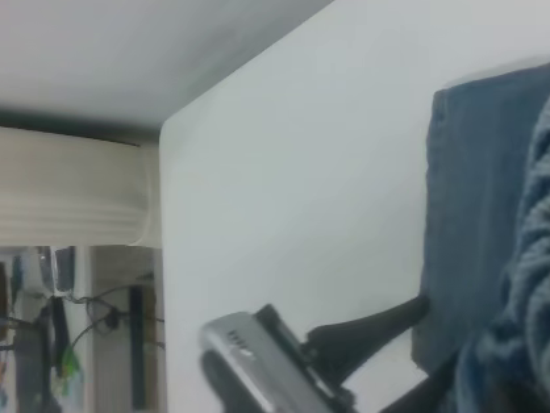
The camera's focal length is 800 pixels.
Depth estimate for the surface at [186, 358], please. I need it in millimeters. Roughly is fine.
936 millimetres
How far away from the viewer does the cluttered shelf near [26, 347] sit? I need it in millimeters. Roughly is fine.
2331 millimetres
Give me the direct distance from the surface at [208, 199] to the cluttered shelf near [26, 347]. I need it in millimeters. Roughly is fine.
1633 millimetres
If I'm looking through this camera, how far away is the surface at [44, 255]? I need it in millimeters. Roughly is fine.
1993 millimetres
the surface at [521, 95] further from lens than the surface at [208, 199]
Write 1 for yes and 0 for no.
0
